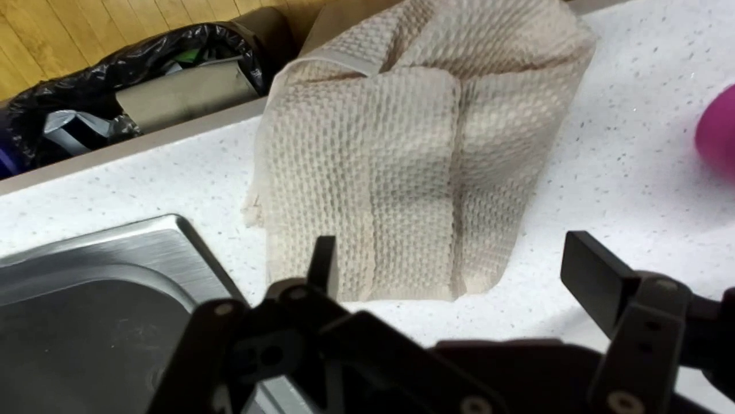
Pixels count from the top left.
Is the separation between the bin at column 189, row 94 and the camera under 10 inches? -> No.
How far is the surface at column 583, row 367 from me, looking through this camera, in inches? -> Roughly 4 inches.
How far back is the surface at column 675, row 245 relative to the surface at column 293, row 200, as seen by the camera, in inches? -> Roughly 3 inches.
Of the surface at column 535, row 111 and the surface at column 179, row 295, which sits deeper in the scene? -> The surface at column 179, row 295.
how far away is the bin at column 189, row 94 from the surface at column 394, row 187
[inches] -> Roughly 19 inches.
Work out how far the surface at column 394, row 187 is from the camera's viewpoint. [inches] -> Roughly 8 inches.
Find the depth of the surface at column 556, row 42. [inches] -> Roughly 8 inches.
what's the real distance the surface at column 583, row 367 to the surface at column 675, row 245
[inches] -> Roughly 10 inches.
